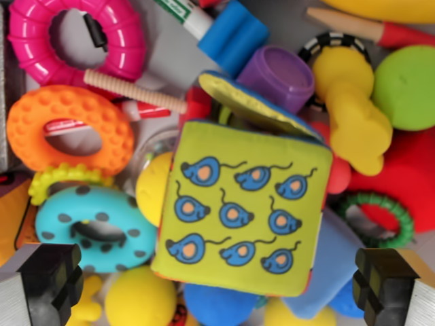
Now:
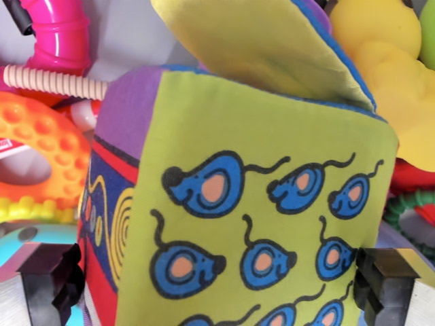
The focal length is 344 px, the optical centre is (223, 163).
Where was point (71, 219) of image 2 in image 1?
[111, 184]
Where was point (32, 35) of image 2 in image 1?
[101, 48]
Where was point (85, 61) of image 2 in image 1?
[138, 74]
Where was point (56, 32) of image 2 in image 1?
[123, 53]
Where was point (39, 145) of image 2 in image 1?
[101, 128]
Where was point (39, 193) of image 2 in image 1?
[88, 162]
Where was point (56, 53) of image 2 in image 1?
[120, 66]
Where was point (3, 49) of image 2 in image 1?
[76, 55]
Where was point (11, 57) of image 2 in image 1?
[81, 59]
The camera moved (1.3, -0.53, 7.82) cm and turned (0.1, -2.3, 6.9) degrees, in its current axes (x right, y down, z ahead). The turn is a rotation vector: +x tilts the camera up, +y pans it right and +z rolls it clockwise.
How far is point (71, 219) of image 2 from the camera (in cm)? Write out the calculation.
Same point in image 1: (111, 184)
Lens distortion: small
Corrected for the turn = (111, 184) rotated by (-0.1, 2.3, -6.9) degrees = (129, 197)
Shift in x = 129 - 71 = 58 px
Pixels from centre = 129 - 223 = -94 px
Depth = (focal length × move right - pixels from centre × move ahead) / shift = (344 × 1.3 - (-94) × 7.82) / 58 = (447.2 - (-735.08)) / 58 = 1182.28 / 58 = 20.4 cm
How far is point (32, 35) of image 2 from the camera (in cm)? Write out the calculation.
Same point in image 1: (101, 48)
Lens distortion: small
Corrected for the turn = (101, 48) rotated by (-0.1, 2.3, -6.9) degrees = (104, 65)
Shift in x = 104 - 32 = 72 px
Pixels from centre = 104 - 223 = -119 px
Depth = (focal length × move right - pixels from centre × move ahead) / shift = (344 × 1.3 - (-119) × 7.82) / 72 = (447.2 - (-930.58)) / 72 = 1377.78 / 72 = 19.1 cm
